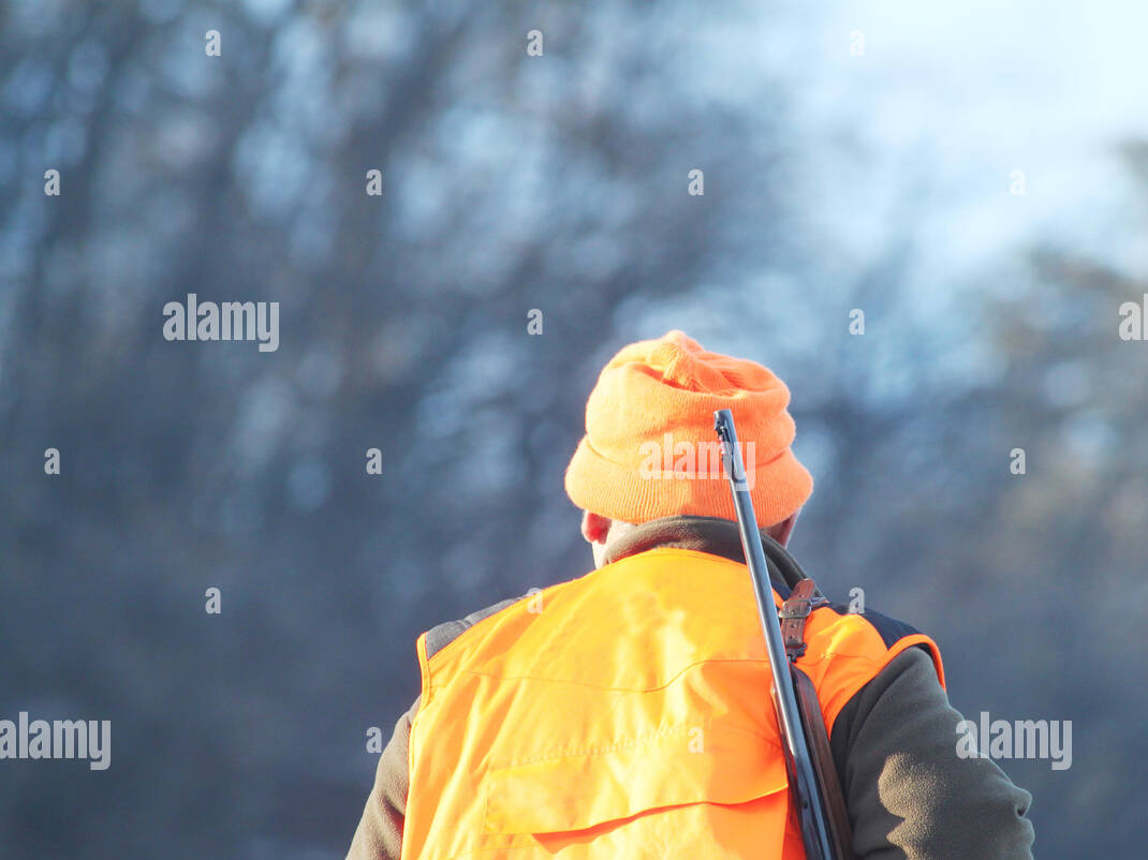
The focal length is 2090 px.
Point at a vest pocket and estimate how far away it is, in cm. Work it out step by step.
Pixel: (632, 779)
Edges: (487, 803), (782, 756)
Apparent span = √((782 − 487)² + (803 − 756)²) = 299 px
Physical span ≈ 24.2 cm
Distance from the camera = focal length × physical span / apparent span = 2090 × 24.2 / 299 = 169.2 cm
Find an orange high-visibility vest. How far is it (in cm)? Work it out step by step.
Pixel: (615, 757)
Edges: (402, 854), (925, 636)
Apparent span = √((925 − 402)² + (854 − 636)²) = 567 px
Physical span ≈ 46.4 cm
Distance from the camera = focal length × physical span / apparent span = 2090 × 46.4 / 567 = 171.0 cm
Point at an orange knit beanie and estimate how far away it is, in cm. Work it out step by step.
Pixel: (681, 436)
Edges: (586, 431), (793, 440)
Apparent span = √((793 − 586)² + (440 − 431)²) = 207 px
Physical span ≈ 19.5 cm
Distance from the camera = focal length × physical span / apparent span = 2090 × 19.5 / 207 = 196.9 cm
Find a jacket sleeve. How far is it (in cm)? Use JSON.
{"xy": [928, 810], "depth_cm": 168.7}
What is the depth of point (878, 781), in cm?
170.9
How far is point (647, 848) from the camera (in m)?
1.658
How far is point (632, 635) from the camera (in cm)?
177.6
